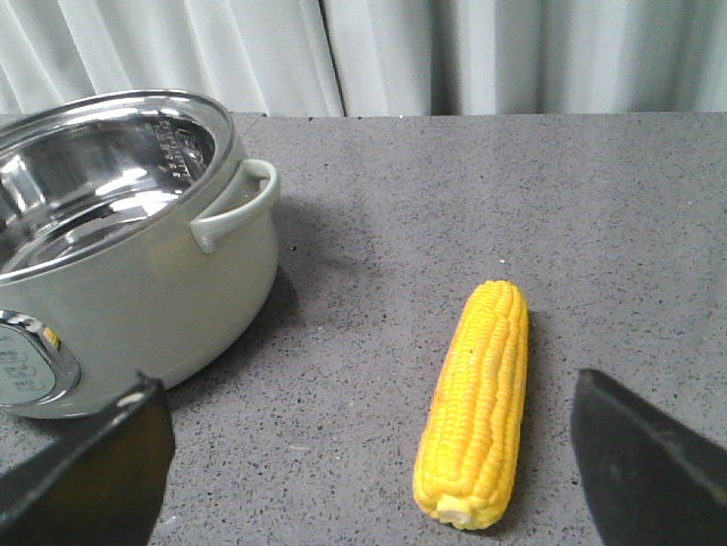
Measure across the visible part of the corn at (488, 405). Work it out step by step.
True size ≈ 4.6 cm
Edge pixels: (433, 397), (521, 410)
Size in pixels = √((521 - 433)² + (410 - 397)²) = 89 px
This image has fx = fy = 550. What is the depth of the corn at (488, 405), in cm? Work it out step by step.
Distance from the camera = focal length × true size / size in pixels = 550 × 4.6 / 89 = 28.4 cm
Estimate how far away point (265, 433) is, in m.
0.348
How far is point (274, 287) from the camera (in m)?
0.454
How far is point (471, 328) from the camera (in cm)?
32.9
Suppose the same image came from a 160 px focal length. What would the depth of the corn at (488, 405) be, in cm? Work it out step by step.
Distance from the camera = focal length × true size / size in pixels = 160 × 4.6 / 89 = 8.3 cm
